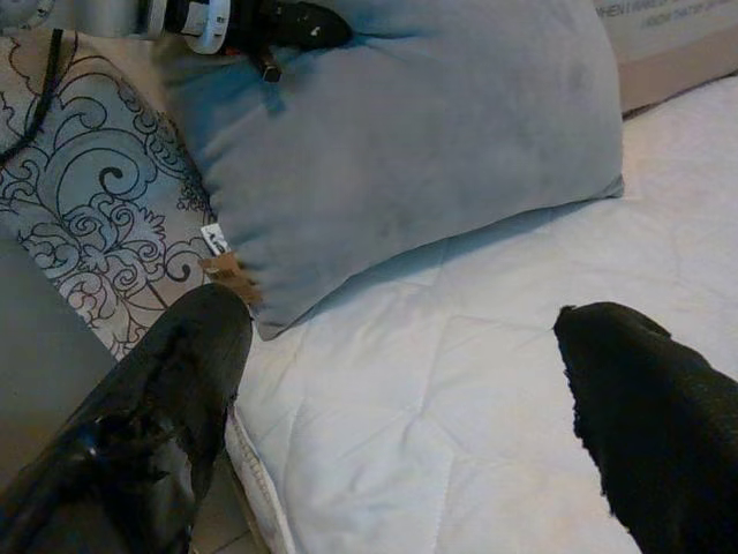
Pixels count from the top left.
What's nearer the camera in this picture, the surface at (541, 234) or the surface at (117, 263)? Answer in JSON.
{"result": "surface at (117, 263)"}
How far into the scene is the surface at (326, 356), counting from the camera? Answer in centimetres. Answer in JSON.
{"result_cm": 34.4}
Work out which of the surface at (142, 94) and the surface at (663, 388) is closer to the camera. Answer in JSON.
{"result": "surface at (663, 388)"}
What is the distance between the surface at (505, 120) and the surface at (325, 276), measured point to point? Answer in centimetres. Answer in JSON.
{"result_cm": 18.9}
